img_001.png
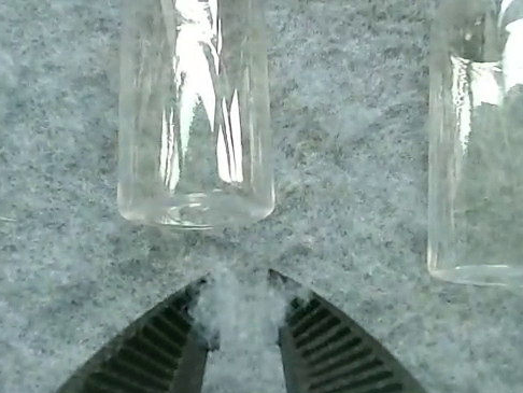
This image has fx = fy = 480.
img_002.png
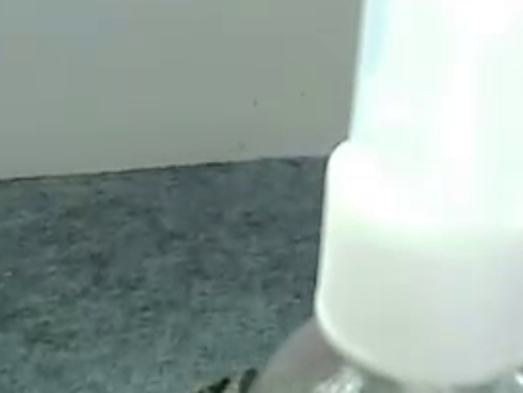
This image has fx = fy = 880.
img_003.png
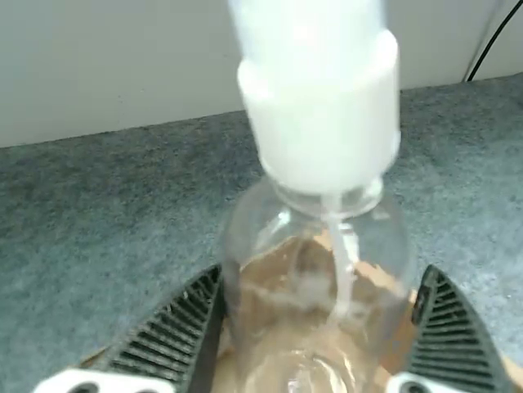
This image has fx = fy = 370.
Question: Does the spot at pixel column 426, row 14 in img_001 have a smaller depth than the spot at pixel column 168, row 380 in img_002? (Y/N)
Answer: Y

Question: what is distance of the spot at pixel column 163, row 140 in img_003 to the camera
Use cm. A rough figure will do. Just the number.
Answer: 26

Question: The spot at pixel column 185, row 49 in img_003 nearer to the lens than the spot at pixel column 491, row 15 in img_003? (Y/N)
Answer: Y

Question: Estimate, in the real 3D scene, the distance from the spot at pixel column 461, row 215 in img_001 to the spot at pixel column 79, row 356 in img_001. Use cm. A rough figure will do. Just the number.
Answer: 12

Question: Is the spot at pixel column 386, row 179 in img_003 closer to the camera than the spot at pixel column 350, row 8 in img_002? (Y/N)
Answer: Y

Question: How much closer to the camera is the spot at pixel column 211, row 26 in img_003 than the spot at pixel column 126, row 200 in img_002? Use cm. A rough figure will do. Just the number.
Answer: 6

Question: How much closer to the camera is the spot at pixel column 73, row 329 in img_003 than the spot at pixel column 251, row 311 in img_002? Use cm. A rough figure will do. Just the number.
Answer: 10

